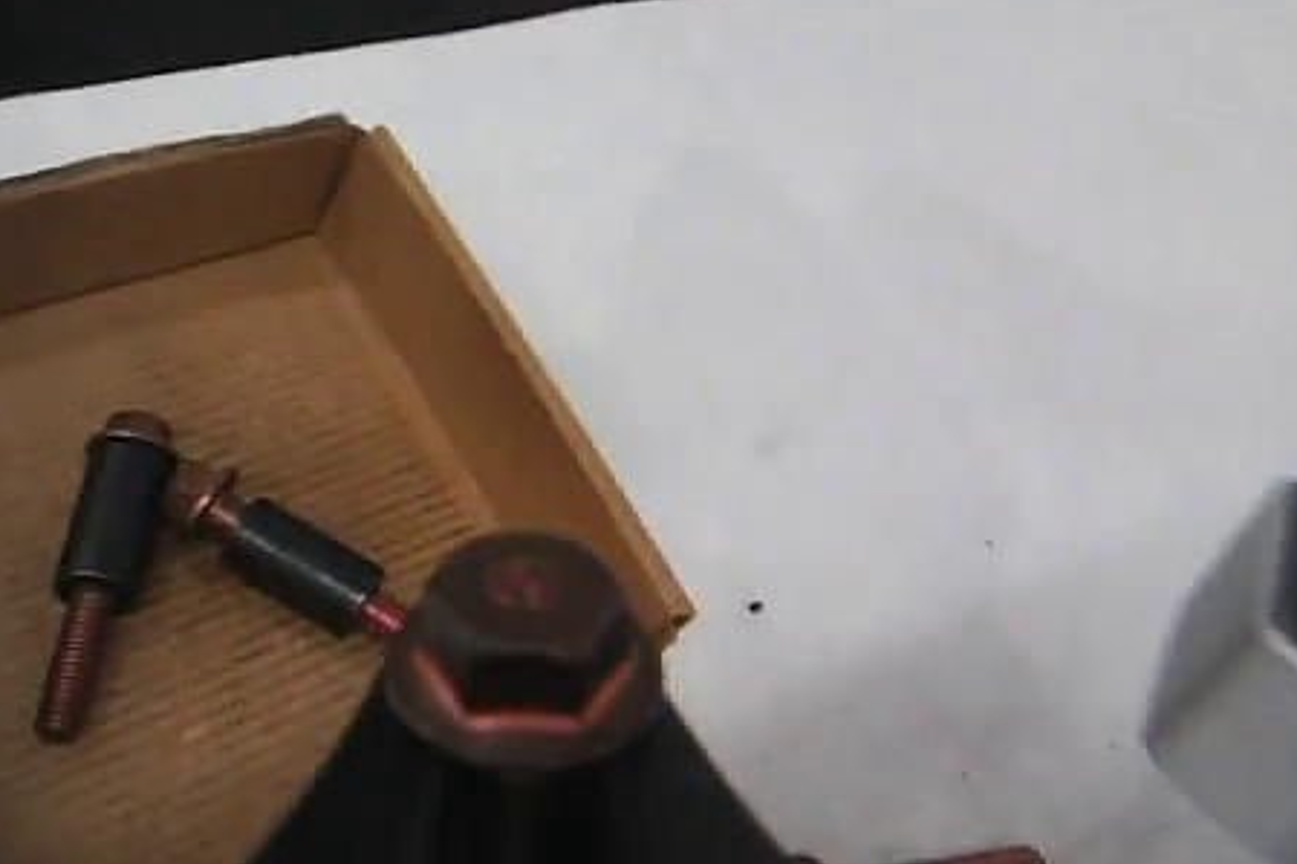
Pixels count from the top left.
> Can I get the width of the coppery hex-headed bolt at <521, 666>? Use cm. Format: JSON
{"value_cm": 1.7}
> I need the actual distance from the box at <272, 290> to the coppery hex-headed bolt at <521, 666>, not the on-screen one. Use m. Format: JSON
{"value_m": 0.291}
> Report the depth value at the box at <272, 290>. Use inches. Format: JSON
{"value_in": 14.8}
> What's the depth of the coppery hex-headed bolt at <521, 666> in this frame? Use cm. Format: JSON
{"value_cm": 9.5}
